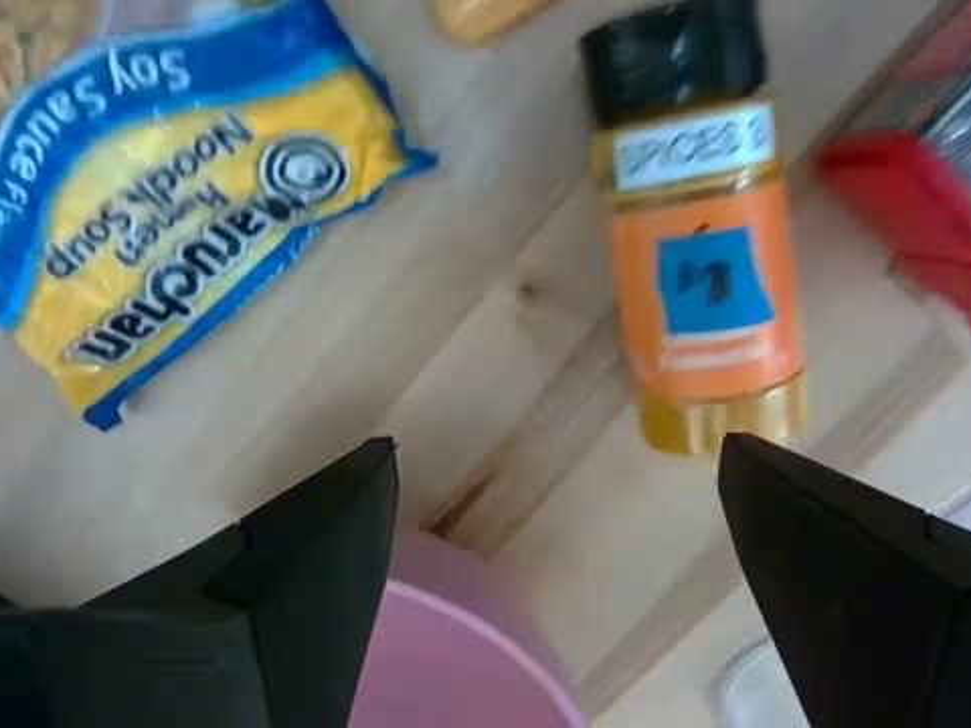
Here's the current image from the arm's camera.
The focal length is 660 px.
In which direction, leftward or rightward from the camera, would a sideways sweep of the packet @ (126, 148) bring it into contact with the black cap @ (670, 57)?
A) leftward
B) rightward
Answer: B
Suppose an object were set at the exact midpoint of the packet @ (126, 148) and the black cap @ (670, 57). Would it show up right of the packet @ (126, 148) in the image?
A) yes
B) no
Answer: A
